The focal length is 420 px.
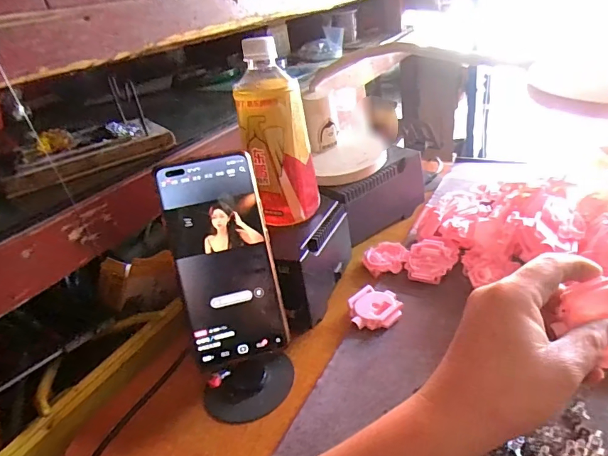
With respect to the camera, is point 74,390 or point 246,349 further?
point 74,390

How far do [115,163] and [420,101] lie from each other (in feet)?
2.779

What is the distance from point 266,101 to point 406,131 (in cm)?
79.6

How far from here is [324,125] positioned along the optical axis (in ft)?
1.857

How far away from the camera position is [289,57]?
0.824 metres

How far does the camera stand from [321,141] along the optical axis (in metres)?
0.583

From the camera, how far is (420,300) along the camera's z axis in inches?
17.57

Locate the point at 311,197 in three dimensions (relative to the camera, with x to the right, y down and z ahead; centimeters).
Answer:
(0.9, -3.3, 46.0)

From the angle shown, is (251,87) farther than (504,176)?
No

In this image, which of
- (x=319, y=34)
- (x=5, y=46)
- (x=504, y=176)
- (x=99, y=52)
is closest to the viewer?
(x=5, y=46)

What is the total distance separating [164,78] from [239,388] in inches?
21.62

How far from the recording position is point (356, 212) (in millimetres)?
656

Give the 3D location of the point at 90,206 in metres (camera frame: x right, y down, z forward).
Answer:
(-0.178, -0.018, 0.375)

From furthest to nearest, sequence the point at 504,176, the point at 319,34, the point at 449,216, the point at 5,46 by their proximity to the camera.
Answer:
the point at 319,34
the point at 504,176
the point at 449,216
the point at 5,46

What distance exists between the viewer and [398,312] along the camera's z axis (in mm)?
423

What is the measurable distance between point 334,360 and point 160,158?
0.264 metres

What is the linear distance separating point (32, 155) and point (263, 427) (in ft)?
1.096

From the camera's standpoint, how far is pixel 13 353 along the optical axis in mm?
463

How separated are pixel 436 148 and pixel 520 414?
3.218 feet

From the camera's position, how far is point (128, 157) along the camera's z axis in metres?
0.418

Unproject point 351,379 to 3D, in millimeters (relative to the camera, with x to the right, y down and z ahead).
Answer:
(43, 133, 371)

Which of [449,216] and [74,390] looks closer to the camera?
[74,390]

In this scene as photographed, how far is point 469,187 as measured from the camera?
620 millimetres
